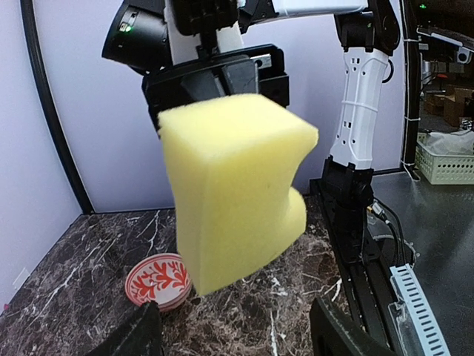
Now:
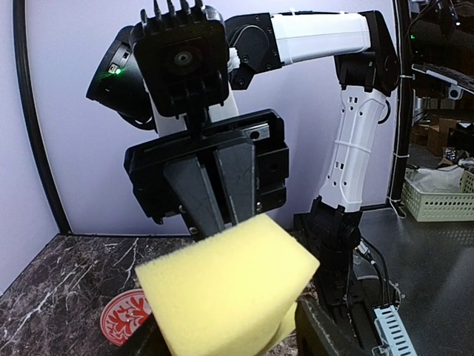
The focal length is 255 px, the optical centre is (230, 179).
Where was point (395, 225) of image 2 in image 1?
[410, 188]
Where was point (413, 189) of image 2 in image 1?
[426, 152]
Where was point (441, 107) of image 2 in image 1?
[450, 70]
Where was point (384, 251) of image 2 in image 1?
[398, 212]
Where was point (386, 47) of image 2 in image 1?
[383, 7]
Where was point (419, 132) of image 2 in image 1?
[435, 102]
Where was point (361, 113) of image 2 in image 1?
[363, 73]
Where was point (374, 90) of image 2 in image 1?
[375, 49]
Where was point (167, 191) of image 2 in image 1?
moved
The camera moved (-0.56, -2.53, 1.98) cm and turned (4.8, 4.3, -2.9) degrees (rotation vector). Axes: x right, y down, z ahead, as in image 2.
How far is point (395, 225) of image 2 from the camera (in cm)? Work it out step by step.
Same point in image 1: (410, 188)
Lens distortion: too large to triangulate
Estimated depth ≈ 53.6 cm
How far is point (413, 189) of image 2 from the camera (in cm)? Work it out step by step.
Same point in image 1: (426, 152)
Lens distortion: too large to triangulate
Estimated depth ≈ 53.1 cm
